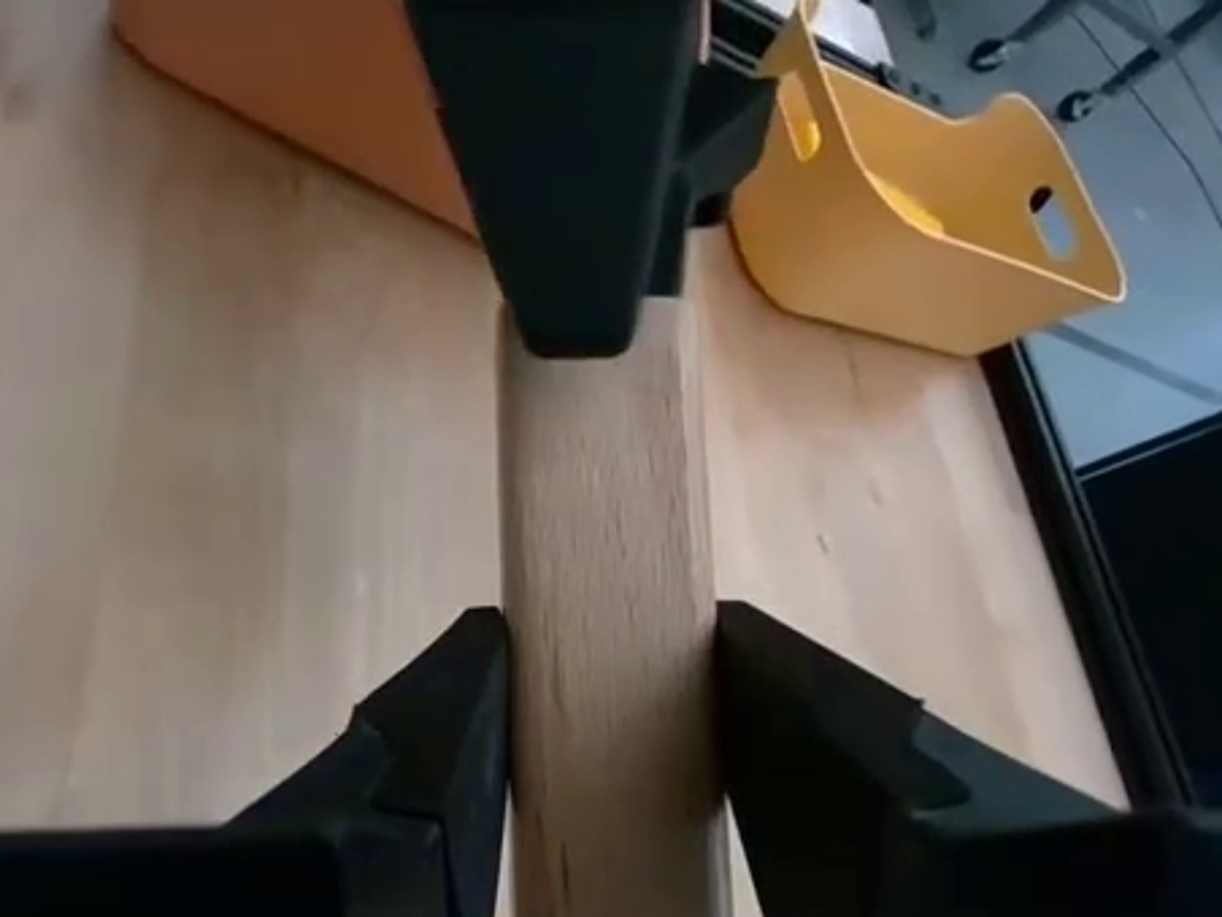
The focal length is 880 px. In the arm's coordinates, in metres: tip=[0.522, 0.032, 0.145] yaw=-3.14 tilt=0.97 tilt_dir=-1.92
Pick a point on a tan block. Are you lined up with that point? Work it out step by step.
Tan block: at (609, 566)
Where the gripper would land if it went straight down: (600, 639)
Offset right in the picture: about -0.007 m
Offset up in the picture: about 0.003 m
Picture right, in the arm's axes = (cos(yaw), sin(yaw)) = (cos(-3.14), sin(-3.14)) = (-1.000, -0.002)
Picture up, in the arm's axes = (-sin(yaw), cos(yaw)) = (0.002, -1.000)
Move = offset right * picture right + offset up * picture up = -0.007 * (-1.000, -0.002) + 0.003 * (0.002, -1.000) = (0.007, -0.003) m
Target = tip + move = (0.522, 0.032) + (0.007, -0.003) = (0.529, 0.029) m
Distance to move = sqrt(0.007^2 + (-0.003)^2) = 0.008 m
Lined up (within 0.02 m)? 0.008 < 0.02, so yes
